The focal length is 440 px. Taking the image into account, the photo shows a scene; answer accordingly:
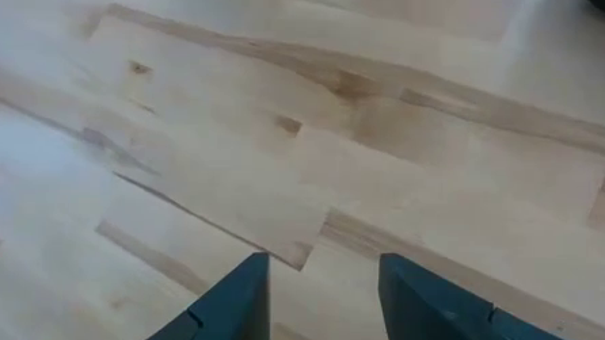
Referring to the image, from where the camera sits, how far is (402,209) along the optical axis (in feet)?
0.856

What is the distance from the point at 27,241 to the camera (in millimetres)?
335

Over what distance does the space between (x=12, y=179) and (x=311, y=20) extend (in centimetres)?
27.6

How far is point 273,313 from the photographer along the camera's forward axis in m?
0.262

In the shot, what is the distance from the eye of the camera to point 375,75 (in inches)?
11.63

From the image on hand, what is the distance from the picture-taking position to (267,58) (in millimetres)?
325

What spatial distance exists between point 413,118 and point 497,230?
0.084 metres

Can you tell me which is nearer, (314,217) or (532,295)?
(532,295)

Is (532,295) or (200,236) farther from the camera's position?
(200,236)

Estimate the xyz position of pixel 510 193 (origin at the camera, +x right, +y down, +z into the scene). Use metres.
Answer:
(0.116, 0.013, 0.246)

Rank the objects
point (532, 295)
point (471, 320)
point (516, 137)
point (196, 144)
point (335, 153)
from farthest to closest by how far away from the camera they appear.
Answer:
point (196, 144), point (335, 153), point (516, 137), point (532, 295), point (471, 320)

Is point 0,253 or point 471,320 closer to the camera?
point 471,320

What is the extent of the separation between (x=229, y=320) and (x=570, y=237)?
0.731ft

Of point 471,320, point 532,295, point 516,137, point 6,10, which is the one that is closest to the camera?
point 471,320

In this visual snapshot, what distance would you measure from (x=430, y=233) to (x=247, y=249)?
0.371 feet

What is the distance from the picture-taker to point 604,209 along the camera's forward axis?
23.0 centimetres

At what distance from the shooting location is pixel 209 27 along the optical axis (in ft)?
1.153

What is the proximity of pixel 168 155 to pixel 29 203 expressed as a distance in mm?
130

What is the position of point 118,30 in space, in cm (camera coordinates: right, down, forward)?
(-15.8, -12.0, 38.1)

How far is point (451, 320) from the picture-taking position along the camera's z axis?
0.071 metres

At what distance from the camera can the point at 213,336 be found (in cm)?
6.3

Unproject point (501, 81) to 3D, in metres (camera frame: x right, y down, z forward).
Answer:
(0.119, -0.052, 0.269)

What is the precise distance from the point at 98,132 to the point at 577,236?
33.5cm
